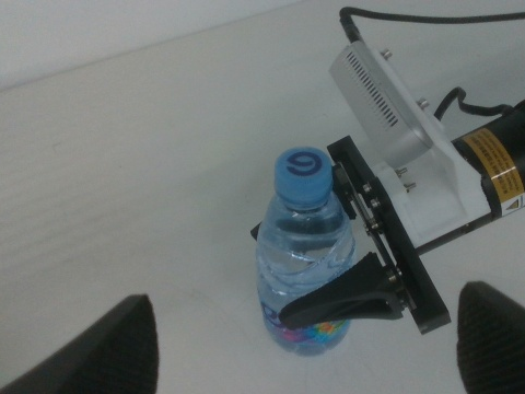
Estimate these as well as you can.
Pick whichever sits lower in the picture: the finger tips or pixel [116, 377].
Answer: pixel [116, 377]
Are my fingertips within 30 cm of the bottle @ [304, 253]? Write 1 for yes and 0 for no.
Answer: 1
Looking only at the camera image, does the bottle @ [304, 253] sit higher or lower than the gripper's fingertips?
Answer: higher
